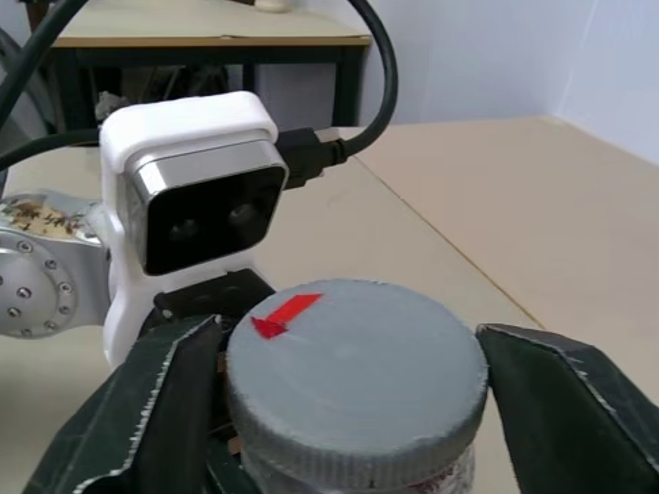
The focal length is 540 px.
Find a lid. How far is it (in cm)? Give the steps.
Pixel: (355, 374)
Edge pixels: (230, 385), (486, 385)
Apparent size = 486 - 230 = 256 px
Physical size: about 4.4 cm
Distance from the camera = focal length * physical size / apparent size = 540 * 4.4 / 256 = 9.3 cm
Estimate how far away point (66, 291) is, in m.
0.23
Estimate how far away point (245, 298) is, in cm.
17.7
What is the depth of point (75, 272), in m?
0.23
